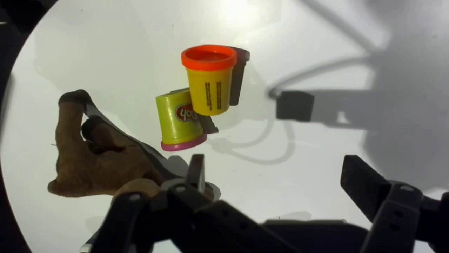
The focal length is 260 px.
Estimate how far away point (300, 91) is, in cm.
25.1
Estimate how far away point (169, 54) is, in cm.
27.4
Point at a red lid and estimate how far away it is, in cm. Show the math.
Location: (206, 57)
Edge pixels: (181, 58), (236, 58)
Apparent span = 236 - 181 = 55 px
Real span ≈ 4.9 cm
Depth = focal length · real span / apparent span = 260 · 4.9 / 55 = 23.2 cm
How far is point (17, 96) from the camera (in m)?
0.37
